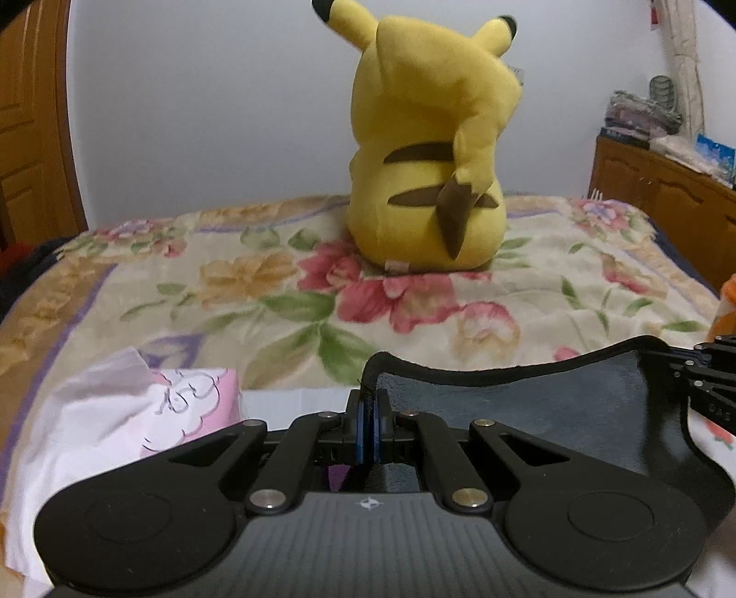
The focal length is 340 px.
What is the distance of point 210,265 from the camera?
0.465 meters

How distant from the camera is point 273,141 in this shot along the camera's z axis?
118.5cm

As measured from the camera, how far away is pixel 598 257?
1.745ft

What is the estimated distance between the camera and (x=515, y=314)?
1.255 feet

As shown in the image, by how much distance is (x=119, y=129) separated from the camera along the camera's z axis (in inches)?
38.83

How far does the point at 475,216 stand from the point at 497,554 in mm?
411

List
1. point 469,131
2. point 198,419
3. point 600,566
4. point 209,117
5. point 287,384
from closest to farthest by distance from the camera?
point 600,566 → point 198,419 → point 287,384 → point 469,131 → point 209,117

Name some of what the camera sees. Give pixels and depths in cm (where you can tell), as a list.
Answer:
- bed [285,295]: 39.9 cm
- plush toy [428,152]: 38.5 cm
- towel [529,405]

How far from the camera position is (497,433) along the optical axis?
0.086 meters

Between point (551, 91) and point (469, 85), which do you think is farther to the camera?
point (551, 91)

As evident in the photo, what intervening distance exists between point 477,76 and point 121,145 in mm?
1468

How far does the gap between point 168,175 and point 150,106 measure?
1.077 feet

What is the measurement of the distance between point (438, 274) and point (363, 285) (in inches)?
3.75

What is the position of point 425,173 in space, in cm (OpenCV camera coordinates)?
(6.6, -17.6, 38.7)

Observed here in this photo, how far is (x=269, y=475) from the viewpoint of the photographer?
0.217 ft

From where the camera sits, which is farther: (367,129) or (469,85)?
(367,129)

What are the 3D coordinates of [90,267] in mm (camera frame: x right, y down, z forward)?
(-446, -80, 404)

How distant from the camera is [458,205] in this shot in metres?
0.368
